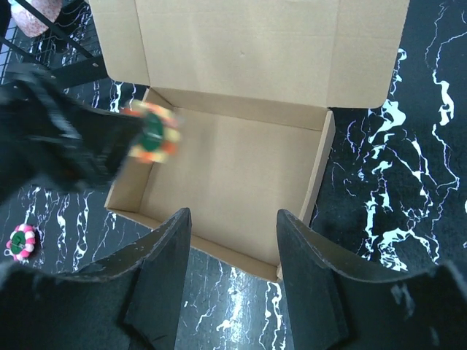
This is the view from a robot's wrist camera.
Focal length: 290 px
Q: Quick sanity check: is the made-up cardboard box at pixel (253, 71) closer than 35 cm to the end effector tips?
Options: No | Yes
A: Yes
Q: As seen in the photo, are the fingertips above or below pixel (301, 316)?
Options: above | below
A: above
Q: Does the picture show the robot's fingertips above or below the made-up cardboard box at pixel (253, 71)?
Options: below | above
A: below
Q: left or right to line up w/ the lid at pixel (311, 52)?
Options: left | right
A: right
